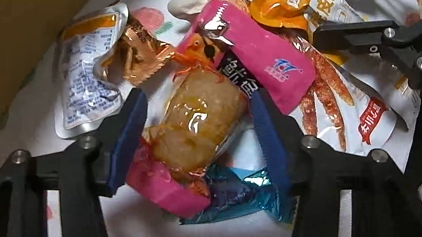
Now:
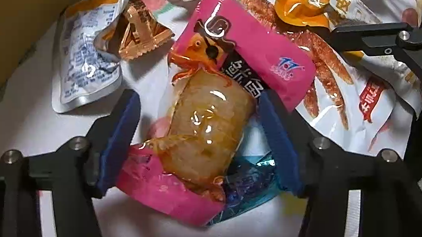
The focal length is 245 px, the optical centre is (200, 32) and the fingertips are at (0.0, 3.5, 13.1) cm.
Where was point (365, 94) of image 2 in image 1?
[365, 115]
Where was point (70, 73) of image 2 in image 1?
[72, 99]
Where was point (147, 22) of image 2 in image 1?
[148, 42]
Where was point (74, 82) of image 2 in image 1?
[76, 108]
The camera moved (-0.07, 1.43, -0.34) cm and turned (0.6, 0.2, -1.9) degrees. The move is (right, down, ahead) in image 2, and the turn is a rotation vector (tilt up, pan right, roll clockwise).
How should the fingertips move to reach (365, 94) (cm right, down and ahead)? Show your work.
In image 1: (365, 115)
Lens distortion: too large to triangulate
Depth ≈ 12.8 cm
Right of the camera ≈ 10.6 cm
Down from the camera ≈ 4.0 cm
Offset = (right, down, depth) - fingertips = (10.6, 4.0, 12.8) - (0.0, 3.5, 13.1) = (10.6, 0.5, -0.3) cm
If I closed now, would that point be between the fingertips? no
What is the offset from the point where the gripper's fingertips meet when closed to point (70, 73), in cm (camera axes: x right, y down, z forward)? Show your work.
In image 1: (72, 99)
Lens distortion: too large to triangulate
Depth ≈ 12.7 cm
Right of the camera ≈ -7.6 cm
Down from the camera ≈ 2.4 cm
Offset = (right, down, depth) - fingertips = (-7.6, 2.4, 12.7) - (0.0, 3.5, 13.1) = (-7.6, -1.1, -0.4) cm
If I closed now, would that point be between the fingertips? no
